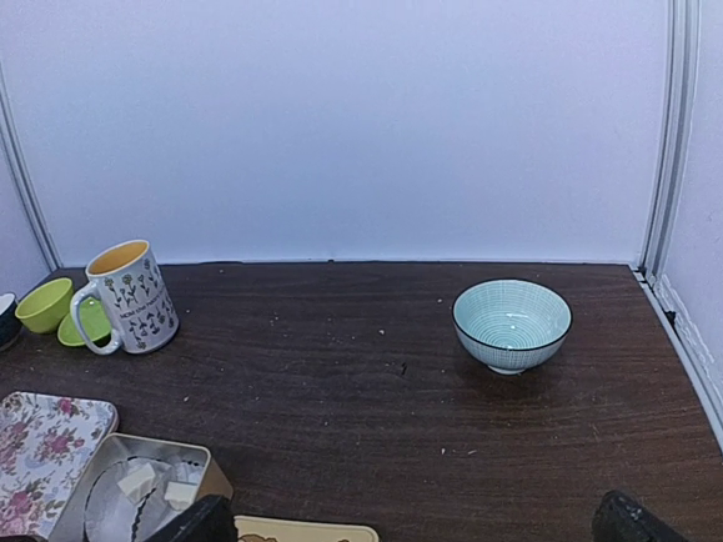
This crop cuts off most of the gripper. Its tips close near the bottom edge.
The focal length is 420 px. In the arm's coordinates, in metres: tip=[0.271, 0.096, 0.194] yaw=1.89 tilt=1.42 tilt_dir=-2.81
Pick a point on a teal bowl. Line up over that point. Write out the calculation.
Teal bowl: at (512, 324)
Spot straight below the gripper: below the picture
Error right in the picture: about 0.093 m
Error up in the picture: about 0.291 m
Picture right, in the arm's axes = (cos(yaw), sin(yaw)) = (cos(1.89), sin(1.89)) = (-0.314, 0.949)
Picture up, in the arm's axes = (-sin(yaw), cos(yaw)) = (-0.949, -0.314)
Move = error right * picture right + error up * picture up = 0.093 * (-0.314, 0.949) + 0.291 * (-0.949, -0.314) = (-0.305, -0.003) m
Goal = tip + move = (0.271, 0.096) + (-0.305, -0.003) = (-0.034, 0.093) m
Length of the move = sqrt((-0.305)^2 + (-0.003)^2) = 0.305 m
Already lined up (within 0.02 m)? 0.305 >= 0.02, so no
